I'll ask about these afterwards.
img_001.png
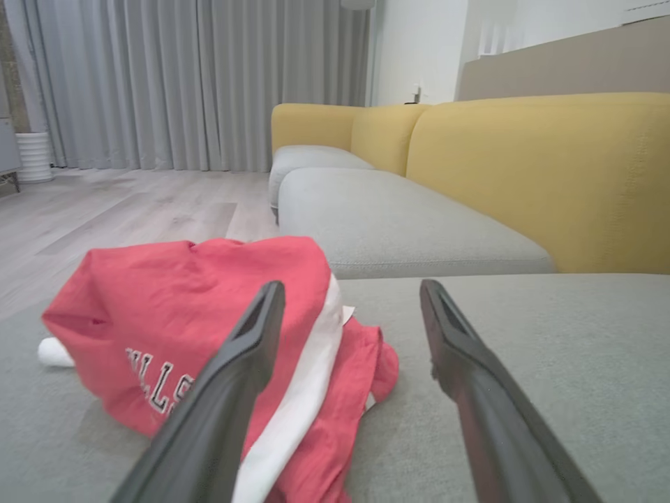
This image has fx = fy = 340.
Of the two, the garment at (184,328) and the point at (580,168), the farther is the point at (580,168).
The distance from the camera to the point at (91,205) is 2.10 m.
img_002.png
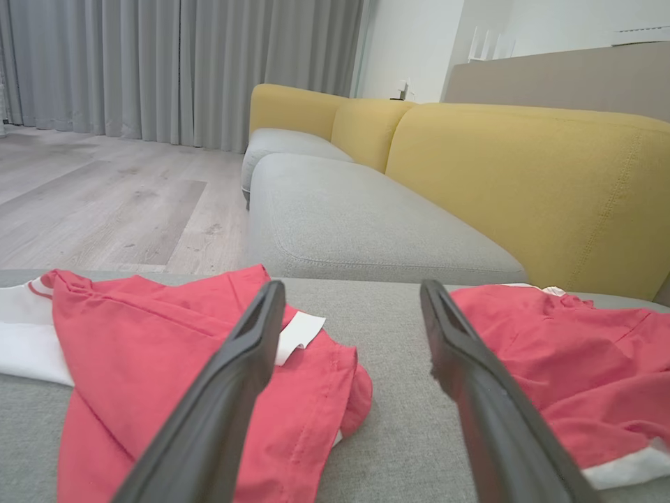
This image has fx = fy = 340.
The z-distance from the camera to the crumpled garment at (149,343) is 0.21 m.
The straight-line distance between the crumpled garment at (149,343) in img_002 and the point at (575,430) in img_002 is 0.27 m.
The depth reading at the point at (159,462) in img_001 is 0.06 m.
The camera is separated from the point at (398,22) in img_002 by 2.38 m.
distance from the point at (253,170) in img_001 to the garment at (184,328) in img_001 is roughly 3.54 m
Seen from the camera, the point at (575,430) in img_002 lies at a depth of 0.20 m.
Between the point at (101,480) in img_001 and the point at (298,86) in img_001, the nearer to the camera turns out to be the point at (101,480) in img_001.
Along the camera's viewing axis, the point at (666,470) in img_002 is 0.20 m out.
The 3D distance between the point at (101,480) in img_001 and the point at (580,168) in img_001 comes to 0.89 m.
